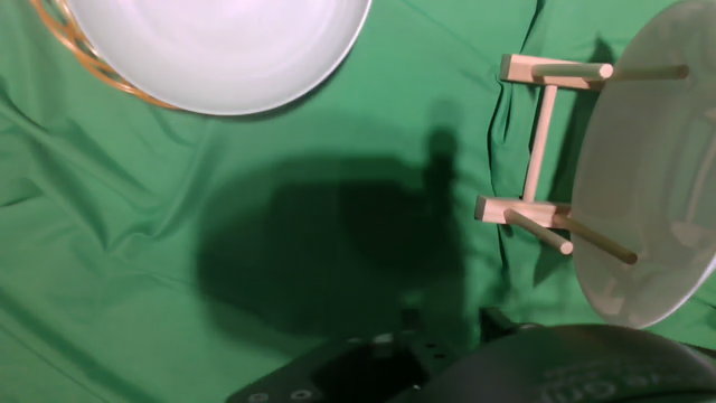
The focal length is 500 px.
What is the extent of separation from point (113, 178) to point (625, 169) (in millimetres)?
371

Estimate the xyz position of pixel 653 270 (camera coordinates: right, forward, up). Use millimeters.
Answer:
(172, 303, -40)

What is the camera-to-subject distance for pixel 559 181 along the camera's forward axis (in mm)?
430

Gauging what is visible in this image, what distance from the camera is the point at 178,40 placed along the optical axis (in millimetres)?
346

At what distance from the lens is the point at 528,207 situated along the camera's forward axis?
0.415 metres

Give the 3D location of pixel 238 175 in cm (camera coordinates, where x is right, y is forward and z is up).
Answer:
(-9.8, 39.4, 2.2)

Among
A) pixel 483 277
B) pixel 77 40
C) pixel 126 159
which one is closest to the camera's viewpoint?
pixel 77 40

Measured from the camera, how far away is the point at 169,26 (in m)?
0.344

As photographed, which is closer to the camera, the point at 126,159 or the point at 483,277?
the point at 126,159

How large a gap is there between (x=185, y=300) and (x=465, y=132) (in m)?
0.265

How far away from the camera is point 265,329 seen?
428 mm

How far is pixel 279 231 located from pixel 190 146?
0.094 m

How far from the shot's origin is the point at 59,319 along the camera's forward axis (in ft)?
1.325

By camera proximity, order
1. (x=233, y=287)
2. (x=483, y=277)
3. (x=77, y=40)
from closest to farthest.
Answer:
(x=77, y=40) < (x=233, y=287) < (x=483, y=277)

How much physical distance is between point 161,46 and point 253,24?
63mm

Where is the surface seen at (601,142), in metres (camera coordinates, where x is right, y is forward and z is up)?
(0.180, 0.388, 0.047)

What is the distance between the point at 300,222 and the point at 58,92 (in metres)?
0.196

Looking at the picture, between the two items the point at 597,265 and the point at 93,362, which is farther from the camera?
the point at 93,362

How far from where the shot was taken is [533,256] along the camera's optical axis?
1.451ft

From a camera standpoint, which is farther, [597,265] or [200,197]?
[200,197]

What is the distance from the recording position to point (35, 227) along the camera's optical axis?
38.4 centimetres

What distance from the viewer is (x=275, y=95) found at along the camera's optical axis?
13.41 inches

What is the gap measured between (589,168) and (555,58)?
0.297 feet
